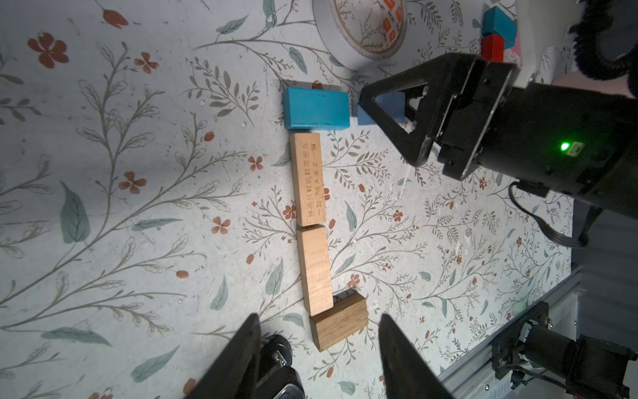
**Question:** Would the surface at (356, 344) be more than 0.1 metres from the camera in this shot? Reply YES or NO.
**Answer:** YES.

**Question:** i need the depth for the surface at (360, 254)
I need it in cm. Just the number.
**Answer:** 24.0

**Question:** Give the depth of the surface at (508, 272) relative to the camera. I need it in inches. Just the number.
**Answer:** 15.6

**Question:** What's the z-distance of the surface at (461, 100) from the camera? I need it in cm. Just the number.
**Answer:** 14.2

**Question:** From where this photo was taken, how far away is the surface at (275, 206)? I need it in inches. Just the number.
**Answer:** 7.7

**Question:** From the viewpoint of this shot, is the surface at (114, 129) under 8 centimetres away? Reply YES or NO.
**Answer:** NO.

